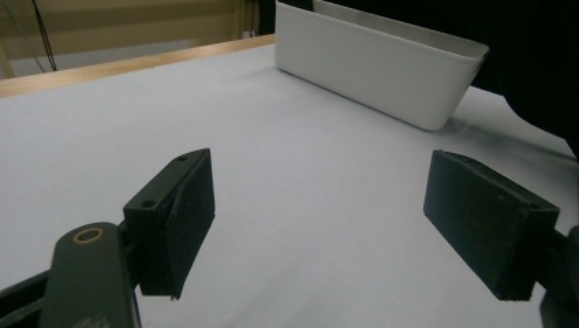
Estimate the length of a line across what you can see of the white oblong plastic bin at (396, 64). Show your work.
True size ≈ 25.9 cm
Opposite edges: (276, 38), (466, 89)
Size in pixels = √((466 - 276)² + (89 - 38)²) = 197 px
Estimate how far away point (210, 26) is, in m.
1.65
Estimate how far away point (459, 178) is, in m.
0.09
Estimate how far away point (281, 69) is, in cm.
45.3
